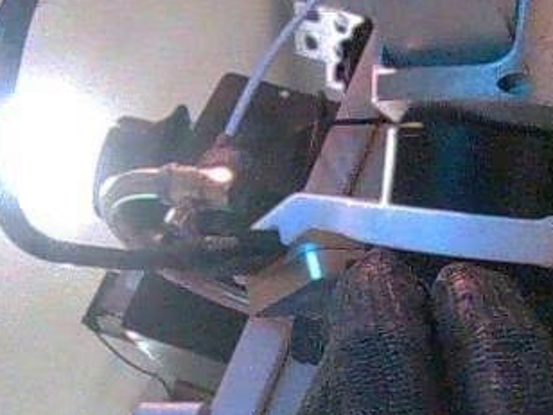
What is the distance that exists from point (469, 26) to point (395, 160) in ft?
0.135

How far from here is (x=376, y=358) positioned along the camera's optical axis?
70mm

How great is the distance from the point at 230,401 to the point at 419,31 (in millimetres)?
474

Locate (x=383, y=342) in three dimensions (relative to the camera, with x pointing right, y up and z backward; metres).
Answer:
(0.011, -0.014, -0.072)

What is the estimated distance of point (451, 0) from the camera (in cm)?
18.1

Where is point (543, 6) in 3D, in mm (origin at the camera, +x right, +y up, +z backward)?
(65, 49, -173)

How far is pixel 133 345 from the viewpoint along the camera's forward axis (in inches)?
31.80

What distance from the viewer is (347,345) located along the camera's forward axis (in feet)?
0.238

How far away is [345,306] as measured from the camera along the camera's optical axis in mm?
83

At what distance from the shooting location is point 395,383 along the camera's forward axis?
0.067 m

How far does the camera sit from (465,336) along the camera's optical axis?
0.073 metres

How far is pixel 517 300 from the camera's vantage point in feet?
0.265

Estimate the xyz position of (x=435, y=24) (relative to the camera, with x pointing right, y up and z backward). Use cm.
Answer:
(4.1, 4.7, -18.6)

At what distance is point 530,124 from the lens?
186mm

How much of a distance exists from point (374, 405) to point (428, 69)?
13.8 cm
